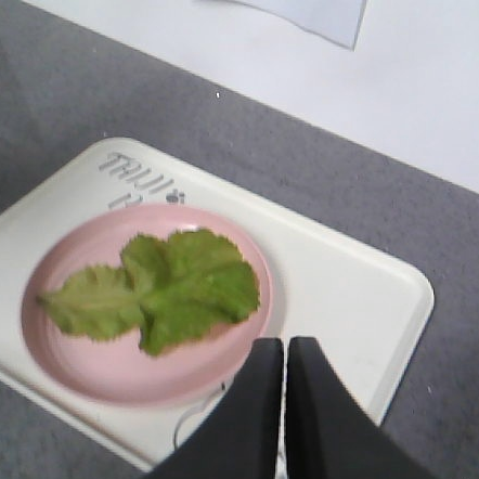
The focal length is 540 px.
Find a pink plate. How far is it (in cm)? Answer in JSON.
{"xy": [112, 373], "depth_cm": 41.3}
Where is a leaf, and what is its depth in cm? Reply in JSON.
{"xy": [177, 286], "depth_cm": 45.3}
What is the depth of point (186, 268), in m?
0.465
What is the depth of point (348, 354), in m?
0.446
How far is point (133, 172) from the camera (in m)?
0.563
